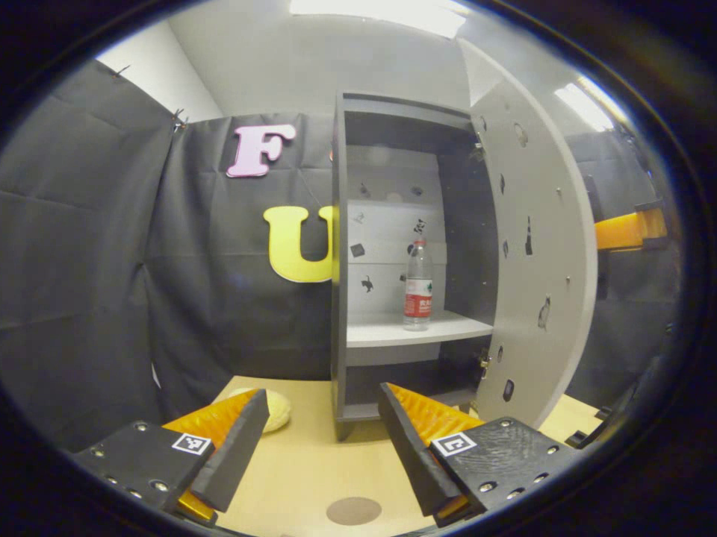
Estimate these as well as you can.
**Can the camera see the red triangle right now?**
no

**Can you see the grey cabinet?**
yes

